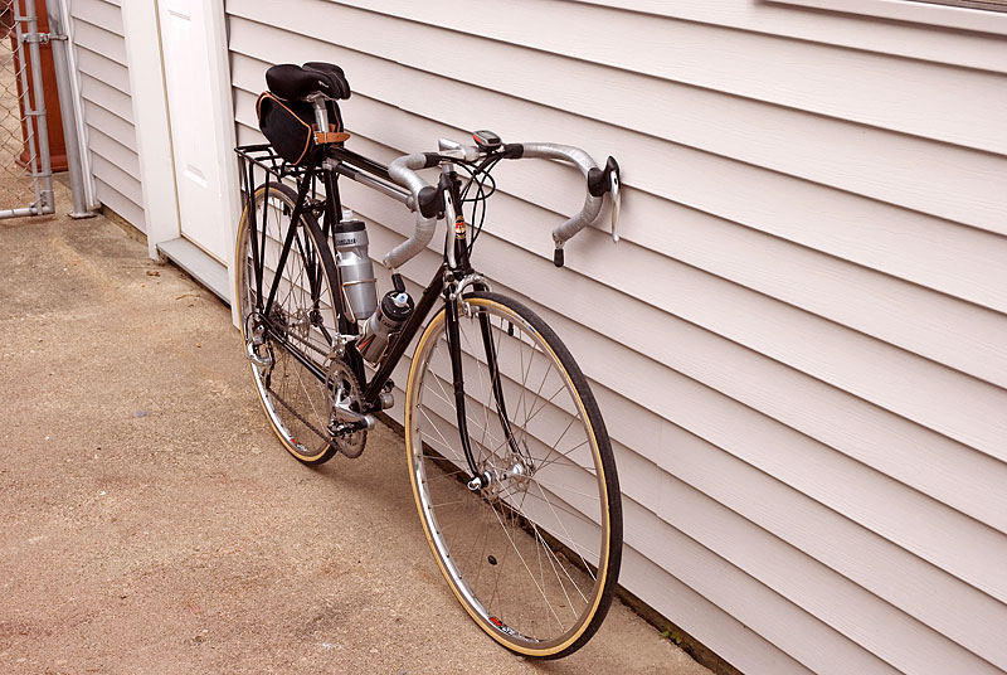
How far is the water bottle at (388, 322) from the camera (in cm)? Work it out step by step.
Edge pixels: (407, 293), (363, 358)
Real size: about 19.2 cm
Apparent size = sqrt((407 - 363)^2 + (358 - 293)^2) = 78 px
Focal length: about 1060 px
Distance = focal length * real size / apparent size = 1060 * 19.2 / 78 = 260.9 cm
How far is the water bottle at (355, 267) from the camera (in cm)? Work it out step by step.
Edge pixels: (346, 213), (364, 320)
Real size: about 27.6 cm
Apparent size = sqrt((364 - 346)^2 + (320 - 213)^2) = 109 px
Distance = focal length * real size / apparent size = 1060 * 27.6 / 109 = 268.4 cm
